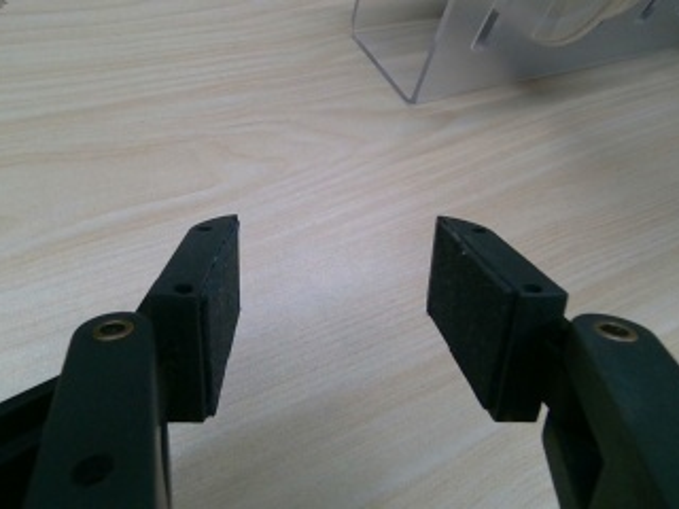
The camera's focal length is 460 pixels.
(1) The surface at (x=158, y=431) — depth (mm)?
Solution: About 53mm.
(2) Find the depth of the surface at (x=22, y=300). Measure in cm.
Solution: About 13.9cm.
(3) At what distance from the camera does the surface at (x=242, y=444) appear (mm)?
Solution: About 130mm.
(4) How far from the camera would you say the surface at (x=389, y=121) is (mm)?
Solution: About 224mm.
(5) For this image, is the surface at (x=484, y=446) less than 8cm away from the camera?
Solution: Nope.
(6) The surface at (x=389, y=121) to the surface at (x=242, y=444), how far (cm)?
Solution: About 16.0cm.
